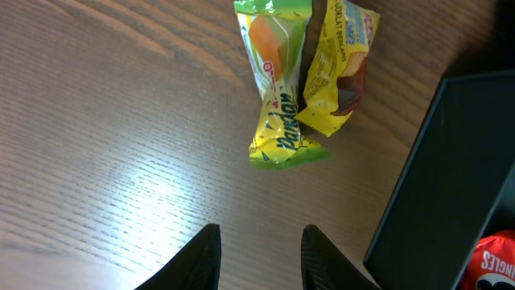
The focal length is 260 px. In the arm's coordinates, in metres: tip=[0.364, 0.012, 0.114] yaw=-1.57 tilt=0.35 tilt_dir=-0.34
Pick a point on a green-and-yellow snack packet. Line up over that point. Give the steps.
Green-and-yellow snack packet: pixel (272, 19)
Where the gripper would land: (240, 166)
Error right in the picture: about 0.022 m
Error up in the picture: about 0.110 m
Picture right, in the arm's axes = (cos(yaw), sin(yaw)) = (cos(-1.57), sin(-1.57)) = (0.001, -1.000)
Picture up, in the arm's axes = (-sin(yaw), cos(yaw)) = (1.000, 0.001)
Move = error right * picture right + error up * picture up = 0.022 * (0.001, -1.000) + 0.110 * (1.000, 0.001) = (0.110, -0.022) m
Goal = tip + move = (0.364, 0.012) + (0.110, -0.022) = (0.474, -0.010) m
Length of the move = sqrt(0.110^2 + (-0.022)^2) = 0.112 m
Already lined up (within 0.02 m)? 0.112 >= 0.02, so no
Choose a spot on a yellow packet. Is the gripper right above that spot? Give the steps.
Yellow packet: pixel (335, 81)
Where the gripper would land: (240, 166)
Error right in the picture: about 0.065 m
Error up in the picture: about 0.066 m
Picture right, in the arm's axes = (cos(yaw), sin(yaw)) = (cos(-1.57), sin(-1.57)) = (0.001, -1.000)
Picture up, in the arm's axes = (-sin(yaw), cos(yaw)) = (1.000, 0.001)
Move = error right * picture right + error up * picture up = 0.065 * (0.001, -1.000) + 0.066 * (1.000, 0.001) = (0.066, -0.065) m
Goal = tip + move = (0.364, 0.012) + (0.066, -0.065) = (0.430, -0.053) m
Length of the move = sqrt(0.066^2 + (-0.065)^2) = 0.093 m
Lined up (within 0.02 m)? 0.093 >= 0.02, so no
